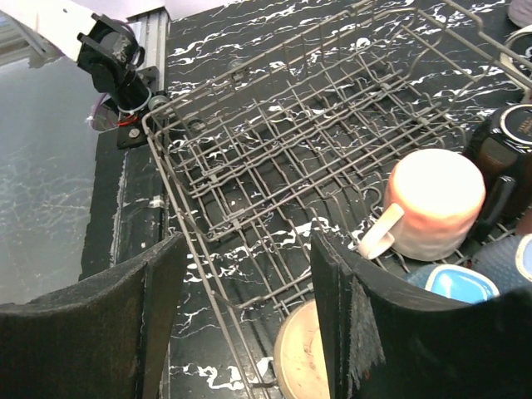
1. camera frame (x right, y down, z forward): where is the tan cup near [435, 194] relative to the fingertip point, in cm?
(15.8, -2.4, 14.0)
